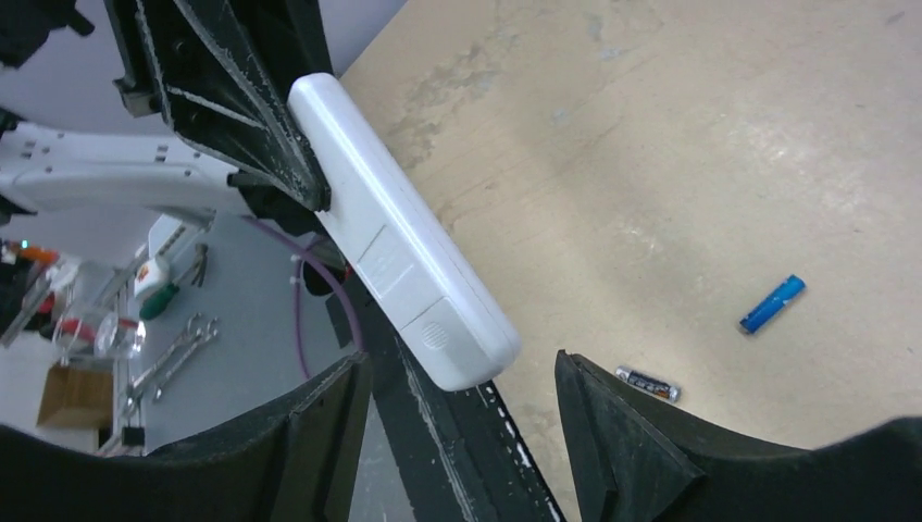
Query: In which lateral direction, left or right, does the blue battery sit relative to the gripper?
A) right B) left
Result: A
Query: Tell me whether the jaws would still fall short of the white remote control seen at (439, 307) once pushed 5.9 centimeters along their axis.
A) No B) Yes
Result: A
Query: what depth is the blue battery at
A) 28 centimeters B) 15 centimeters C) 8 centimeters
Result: A
